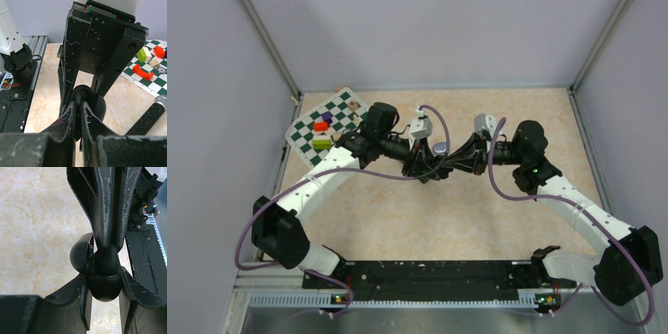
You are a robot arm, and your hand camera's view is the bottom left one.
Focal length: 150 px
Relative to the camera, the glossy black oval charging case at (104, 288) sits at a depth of 4 in.
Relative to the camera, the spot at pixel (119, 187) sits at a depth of 4 in.
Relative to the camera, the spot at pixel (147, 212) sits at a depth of 21 in.
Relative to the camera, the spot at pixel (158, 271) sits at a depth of 17 in.
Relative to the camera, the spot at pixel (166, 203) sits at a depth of 22 in.
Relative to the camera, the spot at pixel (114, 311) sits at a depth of 15 in.
